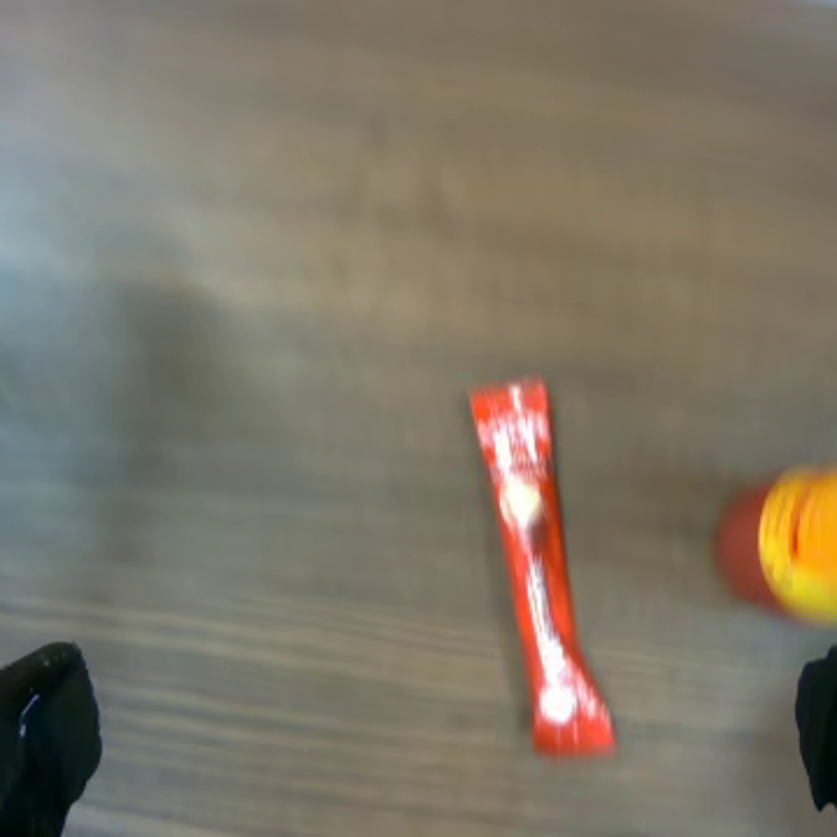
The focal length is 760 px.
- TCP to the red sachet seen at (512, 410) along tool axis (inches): 9
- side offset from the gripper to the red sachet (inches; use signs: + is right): 1
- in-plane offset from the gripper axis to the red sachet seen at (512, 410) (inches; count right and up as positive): 1, -3
